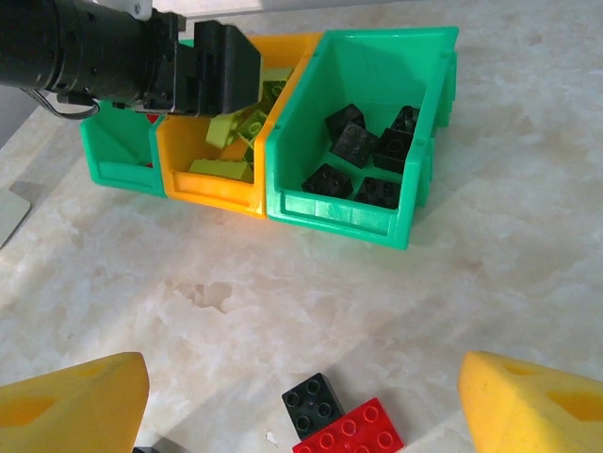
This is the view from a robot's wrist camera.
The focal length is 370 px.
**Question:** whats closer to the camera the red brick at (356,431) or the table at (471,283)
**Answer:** The red brick

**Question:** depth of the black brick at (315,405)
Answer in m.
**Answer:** Approximately 0.243 m

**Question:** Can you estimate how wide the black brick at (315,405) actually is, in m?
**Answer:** Approximately 0.033 m

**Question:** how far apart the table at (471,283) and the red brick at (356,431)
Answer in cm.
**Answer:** Approximately 13.2 cm

